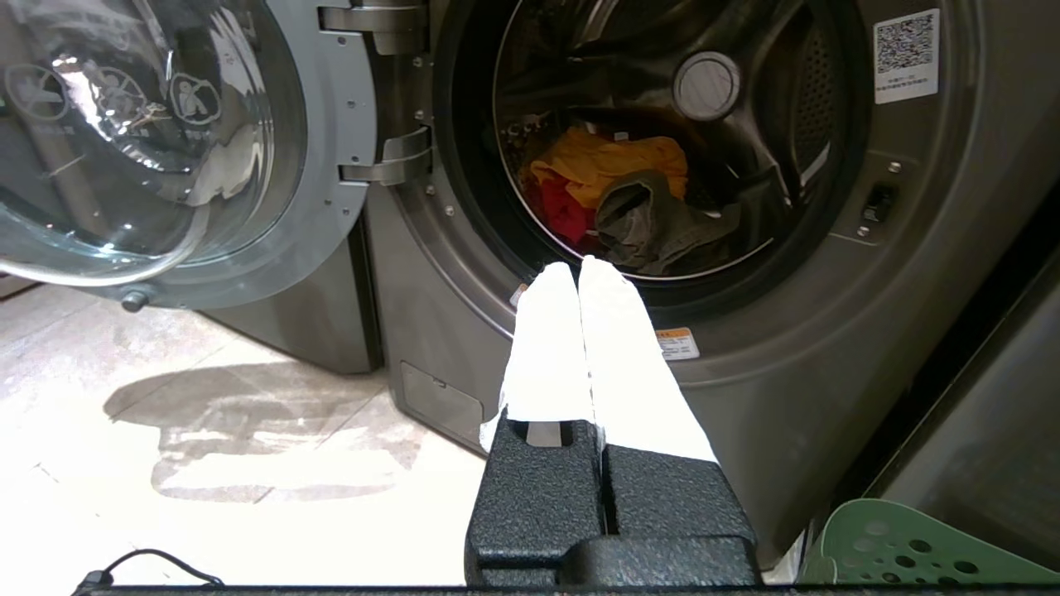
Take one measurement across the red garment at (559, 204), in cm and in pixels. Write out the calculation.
True size: about 11.3 cm
Edges: (541, 184), (585, 234)
Apparent size = sqrt((585 - 541)^2 + (234 - 184)^2) = 67 px
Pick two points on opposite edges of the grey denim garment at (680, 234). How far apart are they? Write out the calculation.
True size: about 21.1 cm
Edges: (600, 204), (727, 252)
Apparent size = sqrt((727 - 600)^2 + (252 - 204)^2) = 136 px
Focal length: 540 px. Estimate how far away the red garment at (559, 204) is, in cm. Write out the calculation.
Distance from the camera = focal length * true size / apparent size = 540 * 11.3 / 67 = 91.1 cm
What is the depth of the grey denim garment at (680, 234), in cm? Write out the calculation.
Distance from the camera = focal length * true size / apparent size = 540 * 21.1 / 136 = 83.8 cm
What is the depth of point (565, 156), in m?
0.92
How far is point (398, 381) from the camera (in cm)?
89.2
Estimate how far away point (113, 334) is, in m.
1.08
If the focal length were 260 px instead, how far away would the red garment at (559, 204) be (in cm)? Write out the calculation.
Distance from the camera = focal length * true size / apparent size = 260 * 11.3 / 67 = 43.9 cm
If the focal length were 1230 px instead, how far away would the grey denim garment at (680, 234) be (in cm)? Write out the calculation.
Distance from the camera = focal length * true size / apparent size = 1230 * 21.1 / 136 = 190.8 cm
